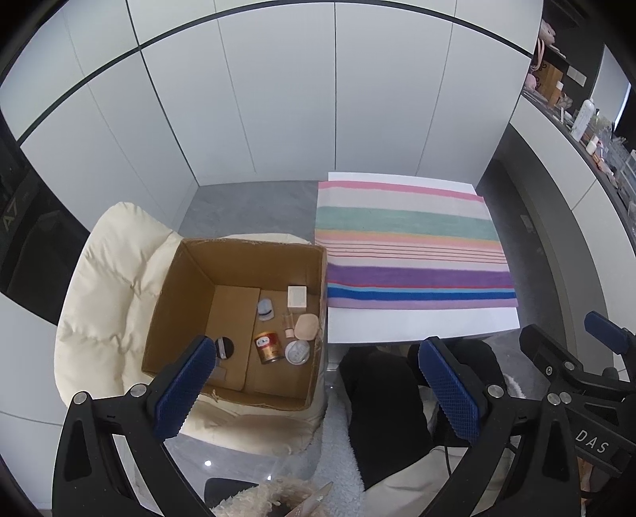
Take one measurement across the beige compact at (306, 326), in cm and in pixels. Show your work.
Physical size ≈ 6.4 cm
Opposite edges: (302, 340), (311, 313)
Size in pixels = √((311 - 302)² + (340 - 313)²) = 28 px
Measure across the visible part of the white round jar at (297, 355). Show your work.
Physical size ≈ 5.8 cm
Opposite edges: (297, 339), (297, 365)
Size in pixels = 365 - 339 = 26 px
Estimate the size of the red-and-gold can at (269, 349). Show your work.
Physical size ≈ 6.7 cm
Opposite edges: (263, 332), (274, 361)
Size in pixels = √((274 - 263)² + (361 - 332)²) = 31 px
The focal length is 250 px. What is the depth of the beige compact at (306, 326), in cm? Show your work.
Depth = focal length × physical size / size in pixels = 250 × 6.4 / 28 = 57.1 cm
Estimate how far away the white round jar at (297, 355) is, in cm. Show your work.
Depth = focal length × physical size / size in pixels = 250 × 5.8 / 26 = 55.8 cm
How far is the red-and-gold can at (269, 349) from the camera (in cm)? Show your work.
Depth = focal length × physical size / size in pixels = 250 × 6.7 / 31 = 54.0 cm
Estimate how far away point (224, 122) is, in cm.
111.9
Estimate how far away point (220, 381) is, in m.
0.497
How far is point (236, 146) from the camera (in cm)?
127.1
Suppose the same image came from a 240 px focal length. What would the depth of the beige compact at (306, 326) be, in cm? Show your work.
Depth = focal length × physical size / size in pixels = 240 × 6.4 / 28 = 54.9 cm
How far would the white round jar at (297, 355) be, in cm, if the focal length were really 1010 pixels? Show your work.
Depth = focal length × physical size / size in pixels = 1010 × 5.8 / 26 = 225.3 cm
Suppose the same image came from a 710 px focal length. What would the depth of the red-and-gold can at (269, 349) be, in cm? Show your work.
Depth = focal length × physical size / size in pixels = 710 × 6.7 / 31 = 153.5 cm
